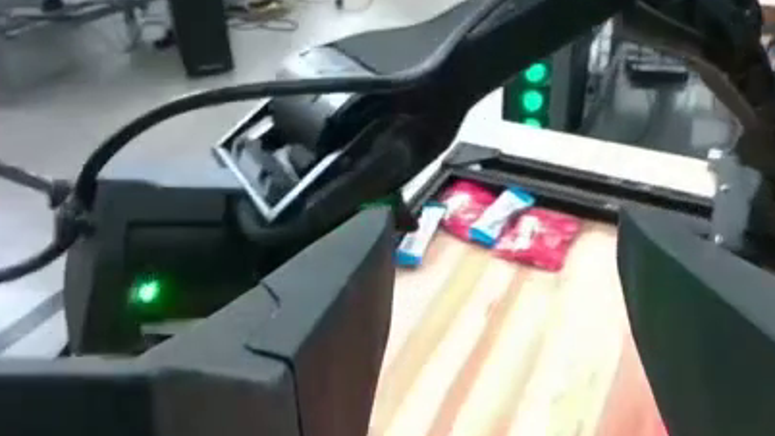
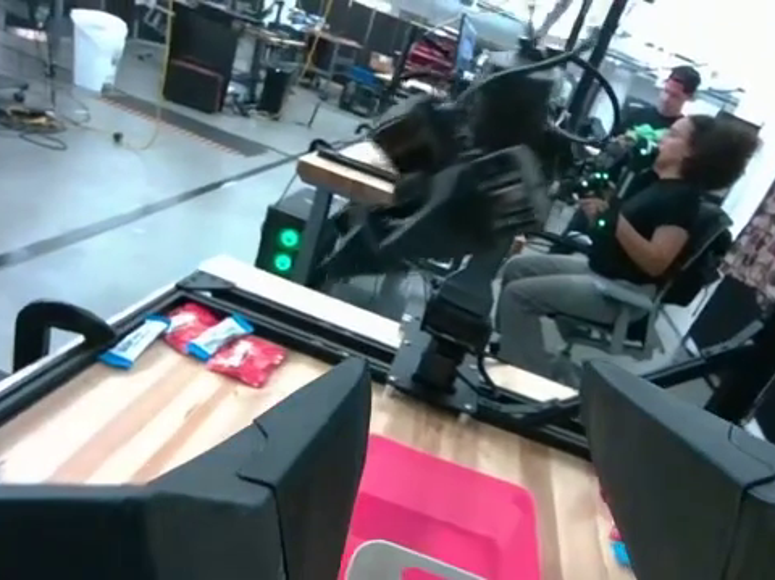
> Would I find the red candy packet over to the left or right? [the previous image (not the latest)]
right
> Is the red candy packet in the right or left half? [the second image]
left
